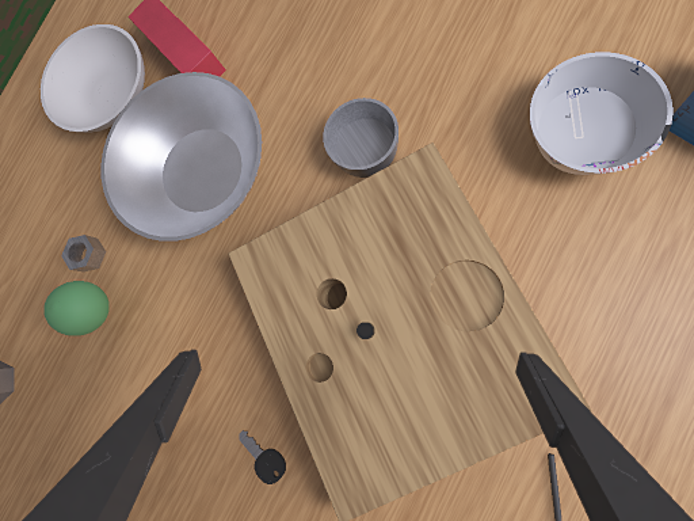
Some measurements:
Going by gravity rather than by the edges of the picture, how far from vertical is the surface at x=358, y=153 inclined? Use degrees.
90°
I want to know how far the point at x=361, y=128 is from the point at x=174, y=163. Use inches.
6 inches
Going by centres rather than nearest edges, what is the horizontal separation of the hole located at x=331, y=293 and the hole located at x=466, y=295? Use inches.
3 inches
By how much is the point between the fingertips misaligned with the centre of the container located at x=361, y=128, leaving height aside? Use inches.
6 inches
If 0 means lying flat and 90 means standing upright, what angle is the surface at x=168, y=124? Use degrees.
43°
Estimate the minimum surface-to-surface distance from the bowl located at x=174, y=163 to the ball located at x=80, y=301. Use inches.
2 inches
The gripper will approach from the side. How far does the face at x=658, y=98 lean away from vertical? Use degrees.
18°
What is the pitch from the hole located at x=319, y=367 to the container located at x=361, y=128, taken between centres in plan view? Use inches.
6 inches
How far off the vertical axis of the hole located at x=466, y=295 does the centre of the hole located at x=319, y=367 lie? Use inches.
4 inches
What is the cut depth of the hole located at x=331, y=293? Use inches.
1 inch
